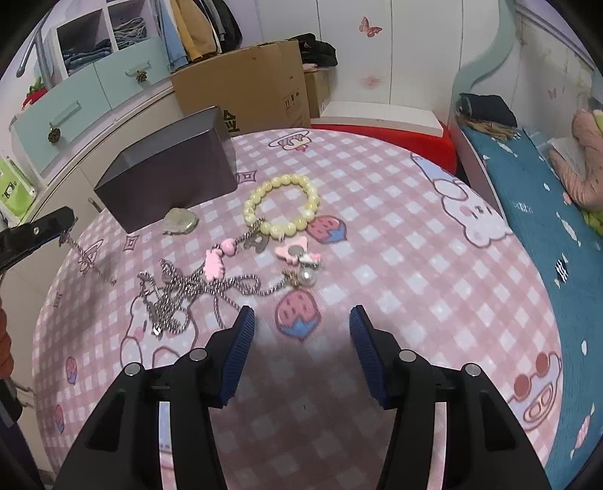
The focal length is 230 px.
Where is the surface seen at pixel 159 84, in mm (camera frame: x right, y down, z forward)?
(-635, -746, 682)

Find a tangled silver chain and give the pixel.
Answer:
(189, 290)

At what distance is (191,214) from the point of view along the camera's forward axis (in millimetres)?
193

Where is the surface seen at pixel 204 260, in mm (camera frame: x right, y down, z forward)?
(-75, 6, 167)

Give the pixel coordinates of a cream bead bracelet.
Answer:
[281,207]

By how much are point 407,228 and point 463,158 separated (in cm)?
109.7

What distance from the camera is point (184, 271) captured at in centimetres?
16.4

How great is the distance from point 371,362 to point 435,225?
0.405 ft

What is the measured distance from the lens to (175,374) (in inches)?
2.45

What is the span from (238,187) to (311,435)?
212mm

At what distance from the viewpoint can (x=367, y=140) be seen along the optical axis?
0.795ft

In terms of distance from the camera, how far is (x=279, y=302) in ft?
0.458

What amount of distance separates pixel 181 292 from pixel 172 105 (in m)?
0.958

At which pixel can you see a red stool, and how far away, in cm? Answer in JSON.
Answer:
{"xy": [377, 131], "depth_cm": 98.0}

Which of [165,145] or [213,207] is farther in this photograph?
[165,145]

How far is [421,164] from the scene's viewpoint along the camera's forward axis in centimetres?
20.5

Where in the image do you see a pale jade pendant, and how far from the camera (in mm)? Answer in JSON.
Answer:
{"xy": [181, 220], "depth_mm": 191}

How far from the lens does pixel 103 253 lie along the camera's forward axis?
0.645ft

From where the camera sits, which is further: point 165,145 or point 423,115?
point 423,115

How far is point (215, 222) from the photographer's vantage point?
191 mm

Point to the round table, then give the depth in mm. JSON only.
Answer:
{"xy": [415, 233], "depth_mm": 156}

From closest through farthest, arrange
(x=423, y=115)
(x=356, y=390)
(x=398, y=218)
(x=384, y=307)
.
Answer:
(x=356, y=390), (x=384, y=307), (x=398, y=218), (x=423, y=115)
